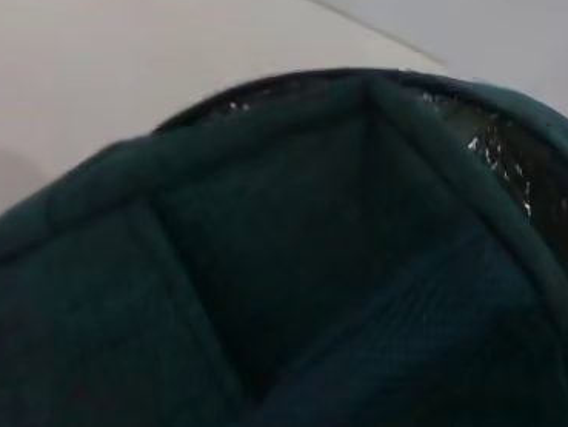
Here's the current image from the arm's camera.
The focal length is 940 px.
**the depth at the spot at pixel 19,178? Report lengths in inches. No need to be exact. Just the number.**
13

**Can you tell how far the spot at pixel 365,40 is from the camera? Report lengths in inches. No need to be exact. Just the number.**
24

**depth from camera for the spot at pixel 505,84
Report lengths in inches. No need to be exact. Just the number.**
28

